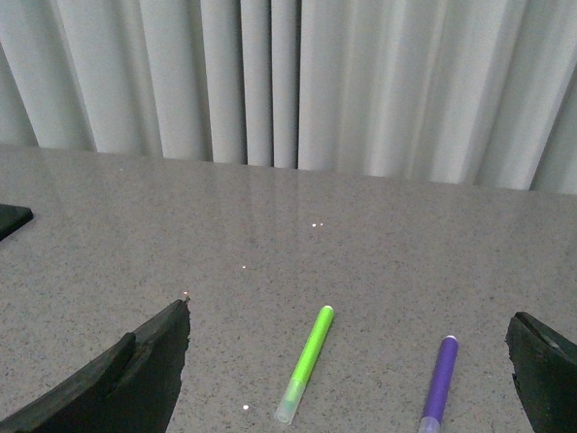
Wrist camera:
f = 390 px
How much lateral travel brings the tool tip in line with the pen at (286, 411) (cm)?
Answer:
2.9 centimetres to the left, approximately.
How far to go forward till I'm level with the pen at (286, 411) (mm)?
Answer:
125 millimetres.
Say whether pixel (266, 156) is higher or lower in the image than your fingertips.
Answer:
Pixel (266, 156) is higher in the image.
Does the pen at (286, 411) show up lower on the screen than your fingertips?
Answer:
Yes.
